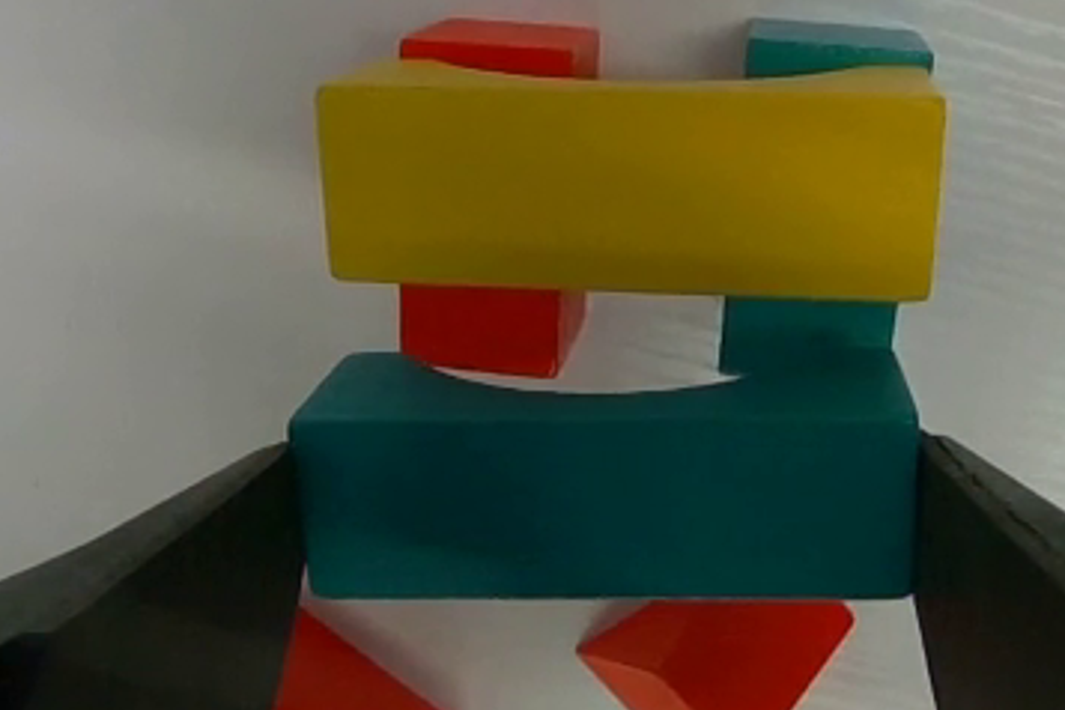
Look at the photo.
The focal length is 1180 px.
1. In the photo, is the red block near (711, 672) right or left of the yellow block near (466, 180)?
right
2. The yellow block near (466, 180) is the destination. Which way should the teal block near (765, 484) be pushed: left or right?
left
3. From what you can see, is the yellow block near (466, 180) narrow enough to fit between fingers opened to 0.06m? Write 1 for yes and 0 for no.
1
